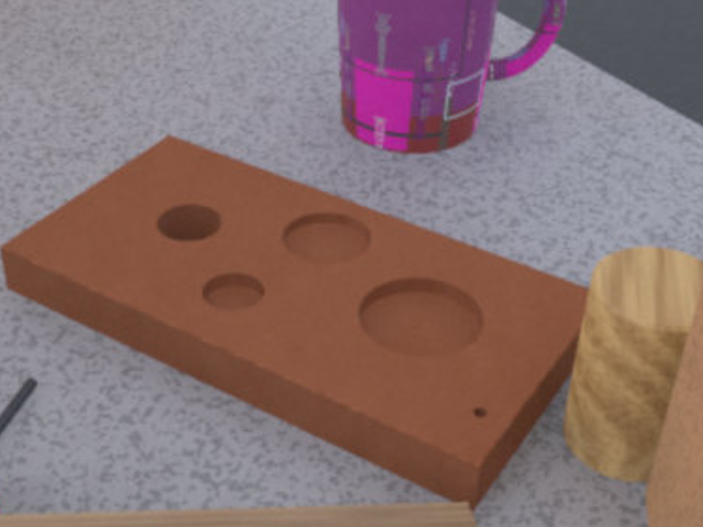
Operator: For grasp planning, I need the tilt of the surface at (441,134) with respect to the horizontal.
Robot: Approximately 85 degrees
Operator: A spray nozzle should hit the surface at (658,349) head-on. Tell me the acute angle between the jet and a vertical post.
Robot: Approximately 90 degrees
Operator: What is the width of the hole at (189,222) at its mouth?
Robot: Approximately 1 inch
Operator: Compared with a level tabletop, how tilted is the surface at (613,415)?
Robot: Approximately 90 degrees
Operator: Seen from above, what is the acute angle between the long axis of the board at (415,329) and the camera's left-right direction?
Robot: Approximately 32 degrees
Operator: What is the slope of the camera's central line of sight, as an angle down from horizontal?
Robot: Approximately 36 degrees
